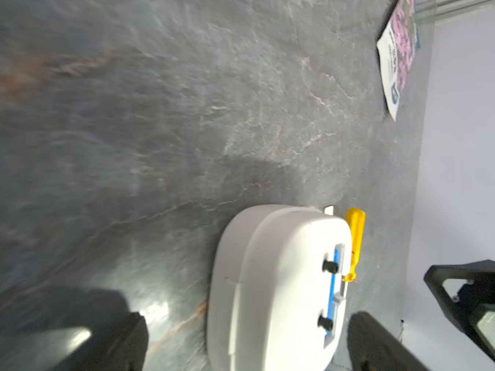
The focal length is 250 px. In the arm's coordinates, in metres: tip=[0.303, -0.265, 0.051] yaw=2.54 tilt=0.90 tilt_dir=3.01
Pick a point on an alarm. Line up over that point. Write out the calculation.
Alarm: pixel (277, 291)
Going straight down, the gripper lands at: (189, 293)
Error right in the image ~ 0.017 m
Error up in the image ~ 0.007 m
Image right, in the arm's axes = (cos(yaw), sin(yaw)) = (cos(2.54), sin(2.54)) = (-0.824, 0.566)
Image up, in the arm's axes = (-sin(yaw), cos(yaw)) = (-0.566, -0.824)
Move = error right * image right + error up * image up = 0.017 * (-0.824, 0.566) + 0.007 * (-0.566, -0.824) = (-0.018, 0.004) m
Target = tip + move = (0.303, -0.265) + (-0.018, 0.004) = (0.285, -0.261) m
Length of the move = sqrt((-0.018)**2 + 0.004**2) = 0.018 m
Lined up to begin with (within 0.02 m)? 0.018 < 0.02, so yes
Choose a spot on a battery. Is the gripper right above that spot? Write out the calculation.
Battery: pixel (331, 291)
Going straight down, the gripper lands at: (189, 293)
Error right in the image ~ 0.070 m
Error up in the image ~ -0.013 m
Image right, in the arm's axes = (cos(yaw), sin(yaw)) = (cos(2.54), sin(2.54)) = (-0.824, 0.566)
Image up, in the arm's axes = (-sin(yaw), cos(yaw)) = (-0.566, -0.824)
Move = error right * image right + error up * image up = 0.070 * (-0.824, 0.566) + (-0.013) * (-0.566, -0.824) = (-0.050, 0.050) m
Target = tip + move = (0.303, -0.265) + (-0.050, 0.050) = (0.253, -0.215) m
Length of the move = sqrt((-0.050)**2 + 0.050**2) = 0.071 m
Lined up (within 0.02 m)? 0.071 >= 0.02, so no
